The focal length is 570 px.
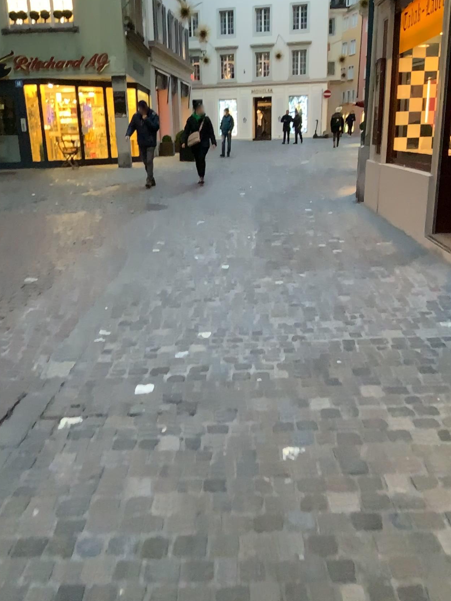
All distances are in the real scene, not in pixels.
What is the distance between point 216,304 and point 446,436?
220cm

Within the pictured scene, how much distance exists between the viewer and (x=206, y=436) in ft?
8.01

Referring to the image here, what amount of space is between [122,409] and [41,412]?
390 mm

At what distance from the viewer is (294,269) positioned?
16.3 ft

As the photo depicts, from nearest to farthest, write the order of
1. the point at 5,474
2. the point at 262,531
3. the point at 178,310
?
1. the point at 262,531
2. the point at 5,474
3. the point at 178,310

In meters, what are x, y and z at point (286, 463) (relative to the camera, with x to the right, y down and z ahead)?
(0.24, 0.63, 2.20)

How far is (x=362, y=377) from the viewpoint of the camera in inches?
115

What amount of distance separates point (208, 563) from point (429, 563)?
2.13ft

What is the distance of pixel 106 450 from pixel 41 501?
375mm

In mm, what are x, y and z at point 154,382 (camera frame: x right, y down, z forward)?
(-375, 436, 3018)

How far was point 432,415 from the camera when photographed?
249 centimetres

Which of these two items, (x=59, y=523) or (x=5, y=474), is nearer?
(x=59, y=523)

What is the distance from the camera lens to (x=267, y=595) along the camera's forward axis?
1583 millimetres

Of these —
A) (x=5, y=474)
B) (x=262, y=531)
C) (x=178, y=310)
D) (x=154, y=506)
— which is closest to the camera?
(x=262, y=531)

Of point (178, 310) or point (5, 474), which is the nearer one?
point (5, 474)

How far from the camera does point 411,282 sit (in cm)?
448

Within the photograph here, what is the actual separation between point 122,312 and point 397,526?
2738 mm

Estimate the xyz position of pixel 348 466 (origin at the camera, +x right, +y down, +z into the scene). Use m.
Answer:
(0.46, 0.62, 2.15)

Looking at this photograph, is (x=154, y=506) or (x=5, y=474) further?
(x=5, y=474)

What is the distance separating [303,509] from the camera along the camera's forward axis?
1931 mm

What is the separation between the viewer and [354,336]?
346 cm

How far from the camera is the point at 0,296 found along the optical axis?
4533 mm

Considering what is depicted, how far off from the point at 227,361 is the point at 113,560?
1.61 meters
